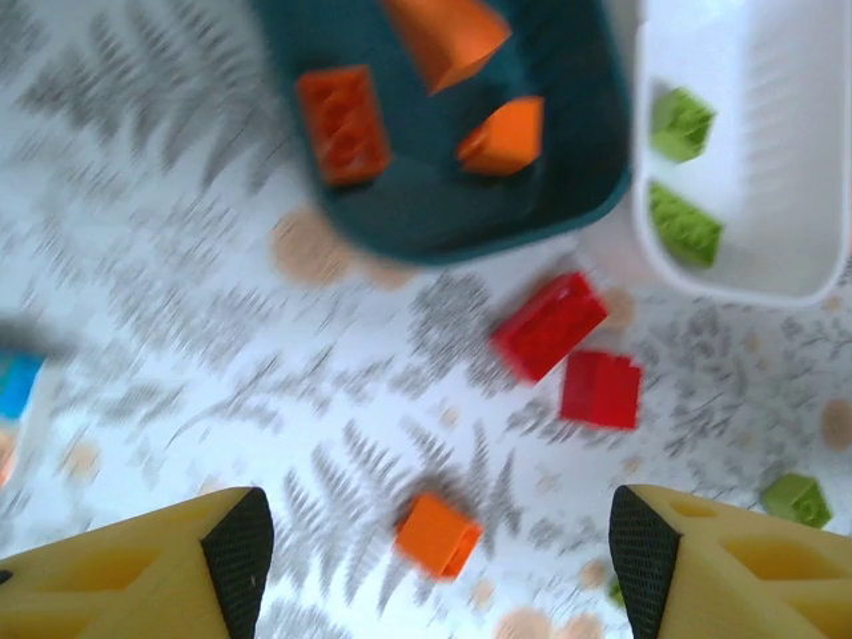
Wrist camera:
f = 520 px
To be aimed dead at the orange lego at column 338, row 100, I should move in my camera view up.
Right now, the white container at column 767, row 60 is forty centimetres from the gripper tips.
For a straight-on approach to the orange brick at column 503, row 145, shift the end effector three centimetres right and four centimetres up.
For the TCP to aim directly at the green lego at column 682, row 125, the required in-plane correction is fifteen centimetres right and four centimetres up.
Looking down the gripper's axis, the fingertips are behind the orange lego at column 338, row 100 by twenty centimetres.
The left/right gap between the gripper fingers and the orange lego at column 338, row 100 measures five centimetres left.
